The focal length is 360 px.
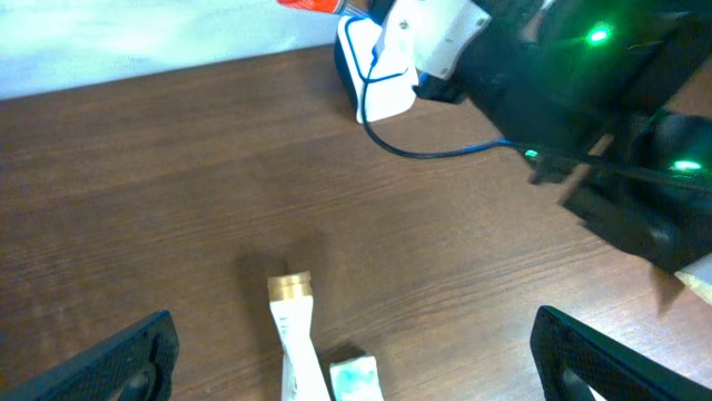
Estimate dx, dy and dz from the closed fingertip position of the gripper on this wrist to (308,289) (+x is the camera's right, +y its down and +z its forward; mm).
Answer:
(-54, 63, 306)

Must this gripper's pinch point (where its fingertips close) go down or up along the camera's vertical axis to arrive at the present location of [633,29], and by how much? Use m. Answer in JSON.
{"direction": "up", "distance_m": 0.111}

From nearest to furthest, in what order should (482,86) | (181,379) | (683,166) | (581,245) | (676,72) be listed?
(676,72)
(683,166)
(482,86)
(181,379)
(581,245)

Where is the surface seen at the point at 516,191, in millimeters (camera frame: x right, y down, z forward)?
(233, -15, 528)

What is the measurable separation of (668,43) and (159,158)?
1.626 feet

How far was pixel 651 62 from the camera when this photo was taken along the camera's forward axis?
16.7 cm

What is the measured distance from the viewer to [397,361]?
434 millimetres

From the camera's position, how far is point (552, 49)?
0.191m

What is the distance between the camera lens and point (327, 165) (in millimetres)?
493

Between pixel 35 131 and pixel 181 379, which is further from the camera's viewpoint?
pixel 35 131

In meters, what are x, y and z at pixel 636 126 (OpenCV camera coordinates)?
(0.148, -0.040, 0.189)

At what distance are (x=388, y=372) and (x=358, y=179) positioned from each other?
0.803ft

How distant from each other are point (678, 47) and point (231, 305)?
1.433ft

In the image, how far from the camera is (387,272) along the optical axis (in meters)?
0.464

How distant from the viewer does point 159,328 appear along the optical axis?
0.294ft

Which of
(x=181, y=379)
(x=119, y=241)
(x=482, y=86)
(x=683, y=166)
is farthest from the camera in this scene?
(x=119, y=241)

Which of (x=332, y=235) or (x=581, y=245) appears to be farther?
(x=581, y=245)

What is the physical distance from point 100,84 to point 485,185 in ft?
1.795

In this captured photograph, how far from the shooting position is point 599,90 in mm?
185

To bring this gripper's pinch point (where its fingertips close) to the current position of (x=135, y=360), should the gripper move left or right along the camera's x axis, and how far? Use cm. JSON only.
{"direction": "left", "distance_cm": 4.9}

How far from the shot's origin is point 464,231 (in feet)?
1.629

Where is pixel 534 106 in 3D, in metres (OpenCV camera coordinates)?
(0.112, -0.060, 0.228)

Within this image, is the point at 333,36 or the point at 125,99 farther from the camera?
the point at 333,36

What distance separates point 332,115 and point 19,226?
400 millimetres

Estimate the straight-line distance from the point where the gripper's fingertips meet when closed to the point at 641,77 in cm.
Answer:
18.4

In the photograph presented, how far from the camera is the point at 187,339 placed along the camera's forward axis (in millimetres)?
407

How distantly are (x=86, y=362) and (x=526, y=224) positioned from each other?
53.4cm
